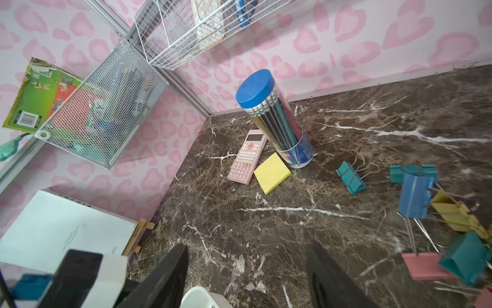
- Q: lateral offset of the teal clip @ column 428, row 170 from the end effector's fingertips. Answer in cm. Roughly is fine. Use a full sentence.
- Compared with the fingertips, the teal clip @ column 428, row 170 sits off to the side by 27 cm to the right.
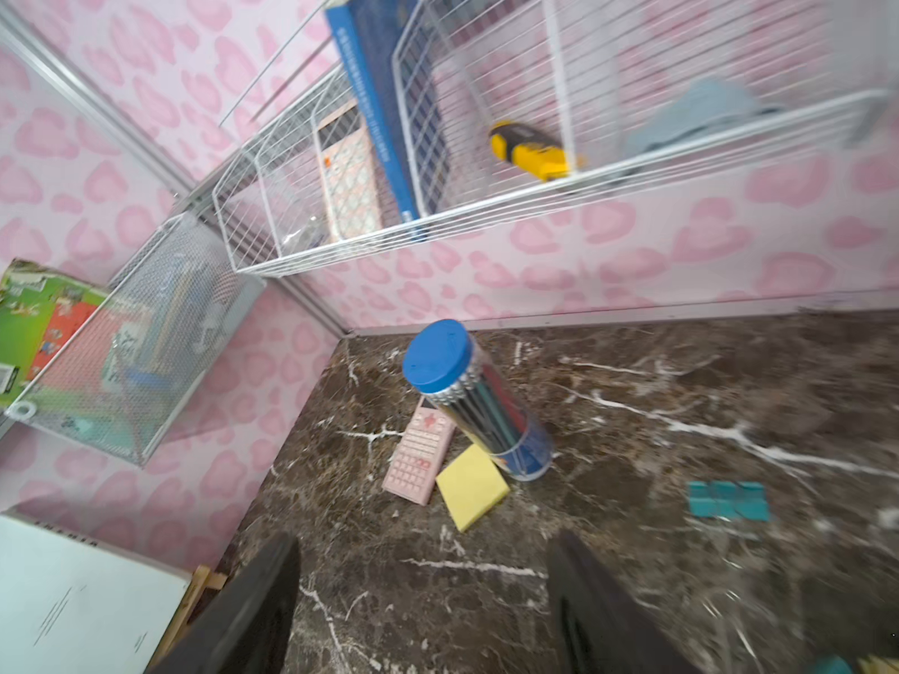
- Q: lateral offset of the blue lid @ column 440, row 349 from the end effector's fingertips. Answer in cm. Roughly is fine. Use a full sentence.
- Compared with the fingertips, the blue lid @ column 440, row 349 sits off to the side by 2 cm to the right.
